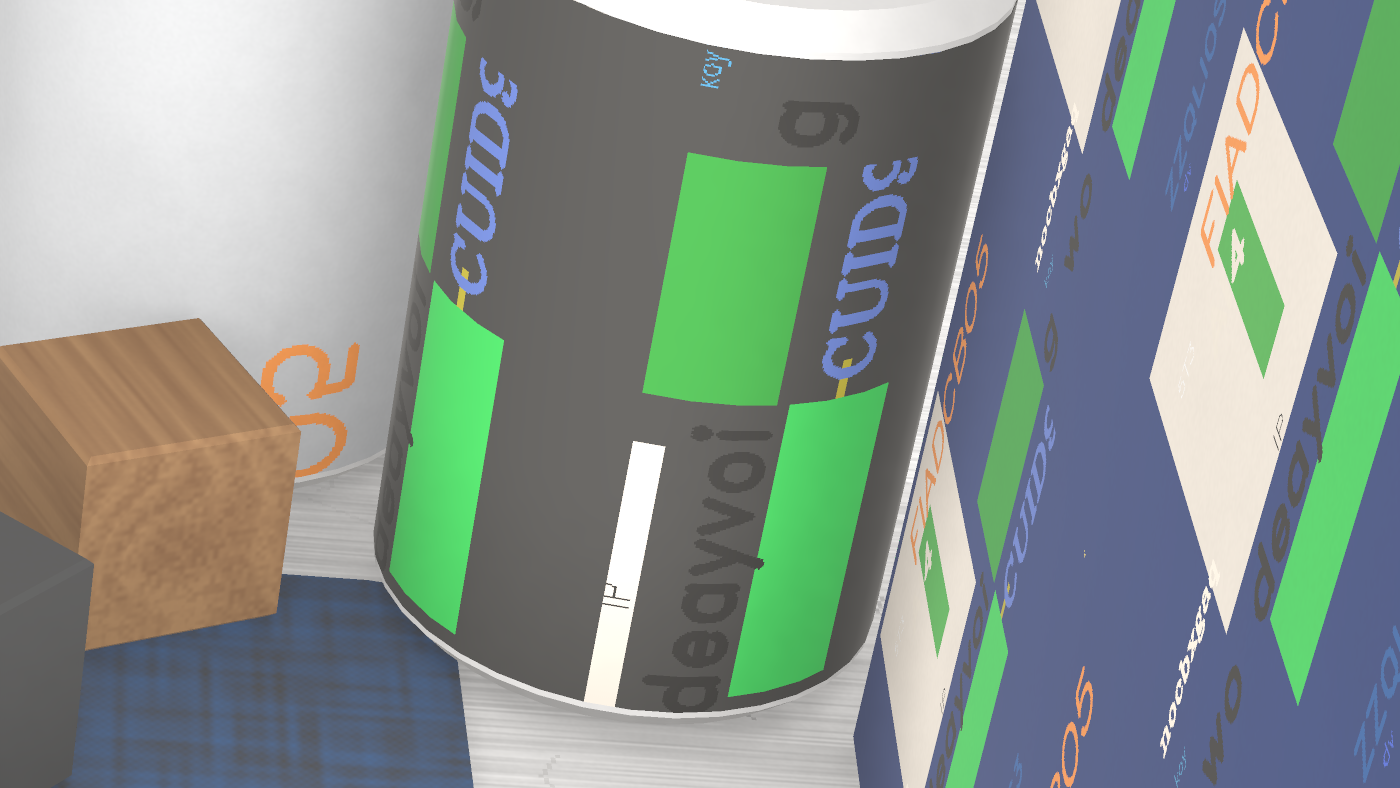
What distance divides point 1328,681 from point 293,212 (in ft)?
0.816

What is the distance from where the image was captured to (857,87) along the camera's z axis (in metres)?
0.458

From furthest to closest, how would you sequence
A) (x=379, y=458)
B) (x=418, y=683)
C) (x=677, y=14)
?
1. (x=379, y=458)
2. (x=418, y=683)
3. (x=677, y=14)

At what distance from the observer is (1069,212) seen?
0.419 metres

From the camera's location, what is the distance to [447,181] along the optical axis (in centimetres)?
48.7

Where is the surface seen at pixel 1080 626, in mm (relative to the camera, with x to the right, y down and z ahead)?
(40, 25, 388)

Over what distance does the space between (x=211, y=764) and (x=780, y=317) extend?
96 millimetres

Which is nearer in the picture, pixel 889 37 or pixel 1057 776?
pixel 1057 776

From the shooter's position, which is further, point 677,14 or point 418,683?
point 418,683

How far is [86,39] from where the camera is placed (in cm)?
50.6

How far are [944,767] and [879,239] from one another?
0.233 ft

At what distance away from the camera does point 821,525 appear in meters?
0.496

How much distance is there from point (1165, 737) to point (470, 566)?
0.170 metres

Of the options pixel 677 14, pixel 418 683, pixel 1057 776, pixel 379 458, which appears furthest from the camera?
pixel 379 458

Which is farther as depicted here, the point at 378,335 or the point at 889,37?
the point at 378,335

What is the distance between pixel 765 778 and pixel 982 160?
0.215 m

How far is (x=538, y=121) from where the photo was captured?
18.40 inches

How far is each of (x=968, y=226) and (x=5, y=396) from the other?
0.220 m

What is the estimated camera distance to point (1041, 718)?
0.400m

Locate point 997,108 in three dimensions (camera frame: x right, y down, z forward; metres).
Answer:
(0.058, -0.056, 0.713)

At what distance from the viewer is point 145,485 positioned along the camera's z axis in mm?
490

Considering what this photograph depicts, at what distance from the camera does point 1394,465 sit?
0.948 ft

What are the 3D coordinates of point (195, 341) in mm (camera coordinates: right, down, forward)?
(-71, -7, 514)
